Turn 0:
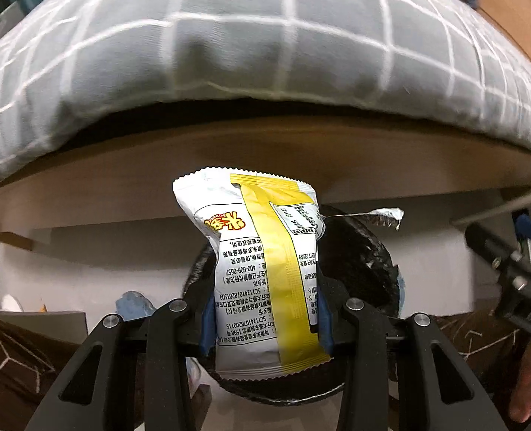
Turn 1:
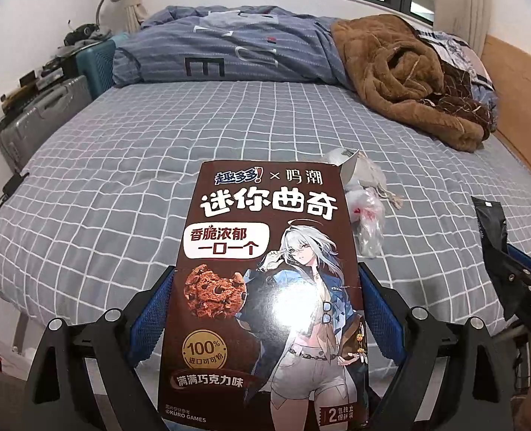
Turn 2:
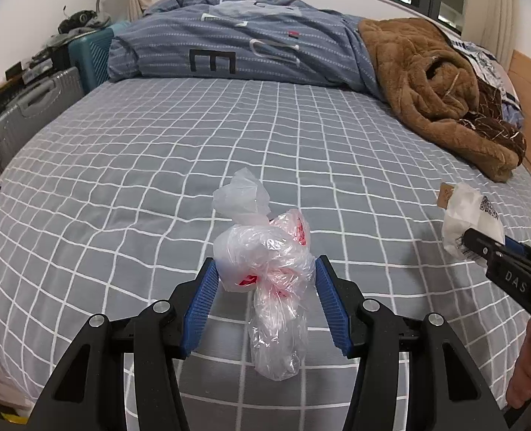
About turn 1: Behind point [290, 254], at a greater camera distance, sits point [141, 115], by 43.3 cm.
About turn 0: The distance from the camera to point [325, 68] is 8.2 cm.
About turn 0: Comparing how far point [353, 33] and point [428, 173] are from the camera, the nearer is point [353, 33].
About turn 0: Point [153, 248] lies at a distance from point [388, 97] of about 57.4 cm.
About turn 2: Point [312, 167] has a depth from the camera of 33.4 cm.
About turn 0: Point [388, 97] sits 9.5 cm from the camera.
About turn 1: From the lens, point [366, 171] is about 32.8 cm away.
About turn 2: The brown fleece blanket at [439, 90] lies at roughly 46.0 cm from the camera.
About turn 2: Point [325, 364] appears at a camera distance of 15.8 cm.
